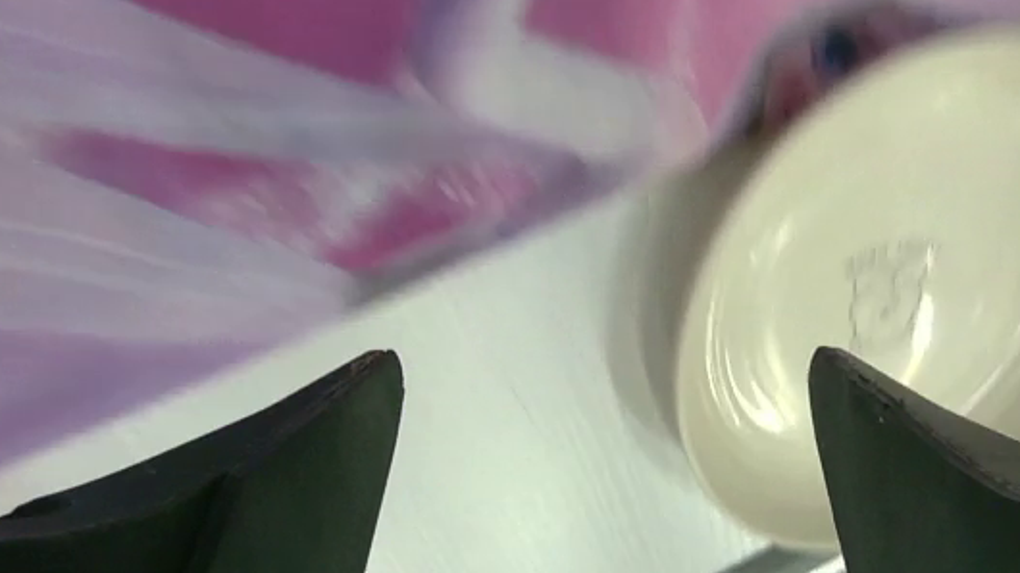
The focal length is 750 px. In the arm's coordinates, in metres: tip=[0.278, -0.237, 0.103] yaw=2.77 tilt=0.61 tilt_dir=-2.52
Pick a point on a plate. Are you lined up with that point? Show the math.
Plate: at (940, 224)
Spot straight below the gripper: (505, 243)
Gap right in the picture ≈ 0.168 m
Gap up in the picture ≈ -0.016 m (measured in the arm's xy plane; from this camera angle, the point appears above the landing spot)
Picture right, in the arm's axes = (cos(yaw), sin(yaw)) = (cos(2.77), sin(2.77)) = (-0.932, 0.363)
Picture up, in the arm's axes = (-sin(yaw), cos(yaw)) = (-0.363, -0.932)
Move = gap right * picture right + gap up * picture up = 0.168 * (-0.932, 0.363) + (-0.016) * (-0.363, -0.932) = (-0.151, 0.076) m
Goal = tip + move = (0.278, -0.237) + (-0.151, 0.076) = (0.127, -0.161) m
Length of the move = sqrt((-0.151)^2 + 0.076^2) = 0.169 m
Lined up (within 0.02 m)? 0.169 >= 0.02, so no
